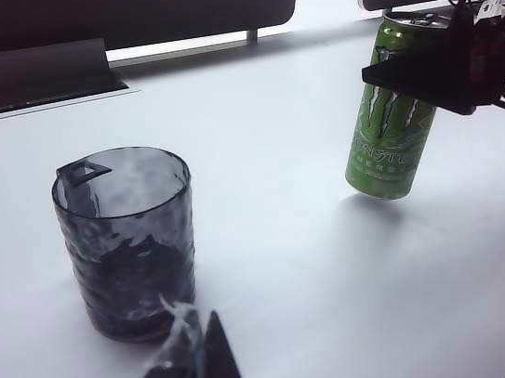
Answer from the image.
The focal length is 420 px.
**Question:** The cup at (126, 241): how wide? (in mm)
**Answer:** 72 millimeters

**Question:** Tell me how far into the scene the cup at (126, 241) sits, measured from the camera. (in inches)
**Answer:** 8.7 inches

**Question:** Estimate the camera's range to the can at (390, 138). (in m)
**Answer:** 0.328 meters

